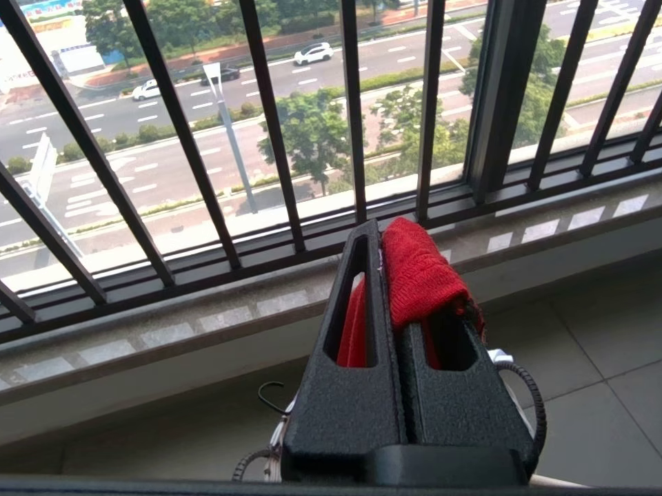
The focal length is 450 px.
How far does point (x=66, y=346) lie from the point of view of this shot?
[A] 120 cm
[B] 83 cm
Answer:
[B] 83 cm
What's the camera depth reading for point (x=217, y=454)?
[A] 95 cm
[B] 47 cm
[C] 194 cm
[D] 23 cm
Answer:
[A] 95 cm
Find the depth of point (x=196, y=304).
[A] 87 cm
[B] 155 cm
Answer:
[A] 87 cm
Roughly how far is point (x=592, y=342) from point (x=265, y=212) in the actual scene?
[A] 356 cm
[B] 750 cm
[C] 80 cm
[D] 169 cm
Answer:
[C] 80 cm
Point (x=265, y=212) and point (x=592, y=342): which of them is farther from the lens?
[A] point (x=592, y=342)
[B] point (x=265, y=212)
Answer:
[A] point (x=592, y=342)
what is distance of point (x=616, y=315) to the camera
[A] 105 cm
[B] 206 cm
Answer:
[A] 105 cm
